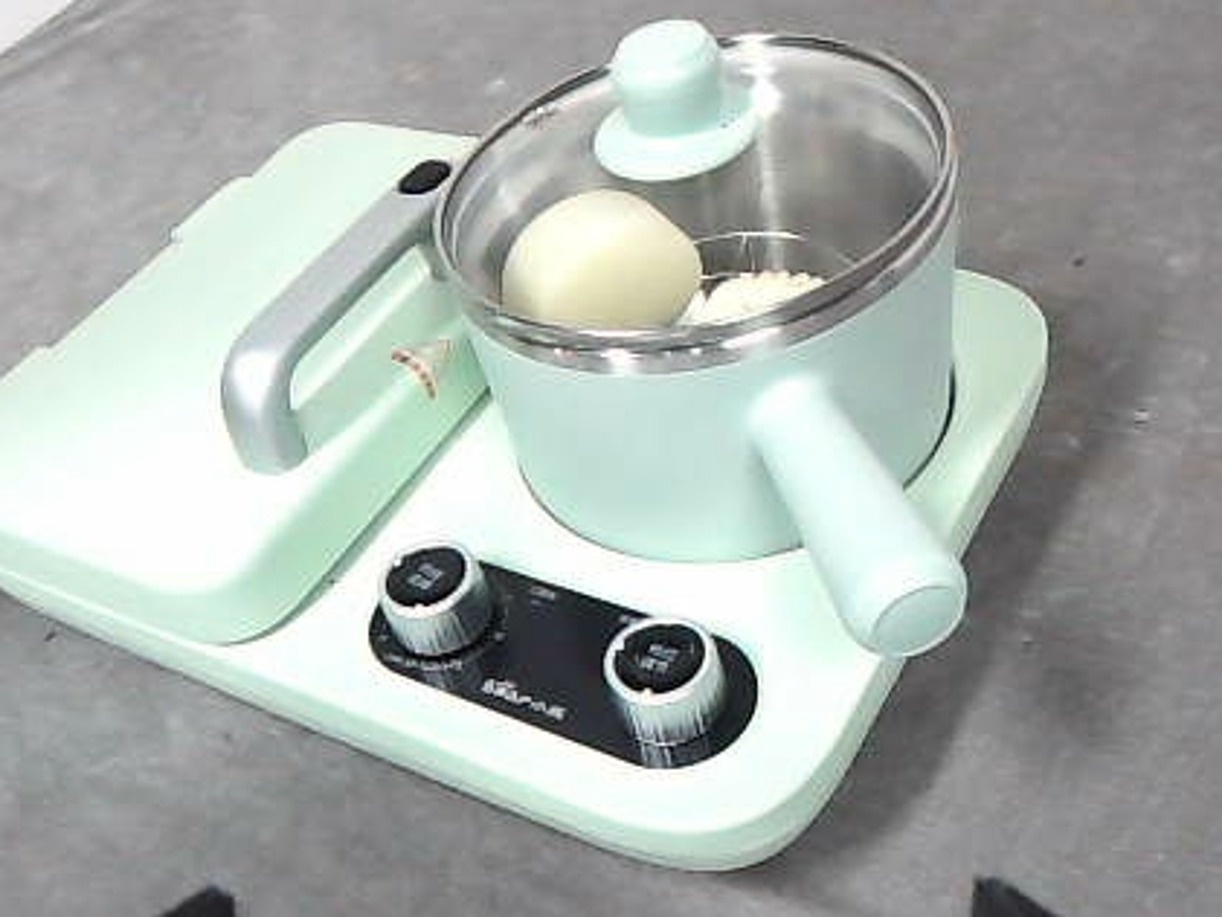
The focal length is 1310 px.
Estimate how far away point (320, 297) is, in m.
0.430
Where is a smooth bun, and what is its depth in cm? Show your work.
Pixel: (599, 262)
Opposite edges: (506, 259), (700, 259)
Size in pixels = 700 - 506 = 194 px
Real size ≈ 6.3 cm
Distance = focal length · real size / size in pixels = 1310 · 6.3 / 194 = 42.5 cm
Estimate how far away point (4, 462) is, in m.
0.473
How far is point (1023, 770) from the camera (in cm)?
40.8
